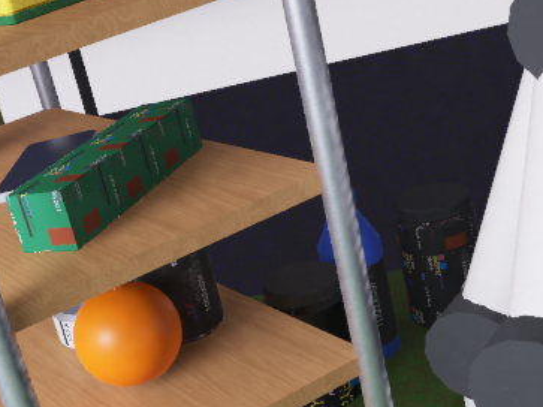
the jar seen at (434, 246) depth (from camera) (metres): 1.00
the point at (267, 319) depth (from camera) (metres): 0.79
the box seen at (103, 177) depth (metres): 0.65
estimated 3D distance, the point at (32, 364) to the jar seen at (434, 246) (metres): 0.42
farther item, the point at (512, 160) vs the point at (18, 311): point at (512, 160)
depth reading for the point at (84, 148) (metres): 0.69
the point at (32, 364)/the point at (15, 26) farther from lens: point at (32, 364)
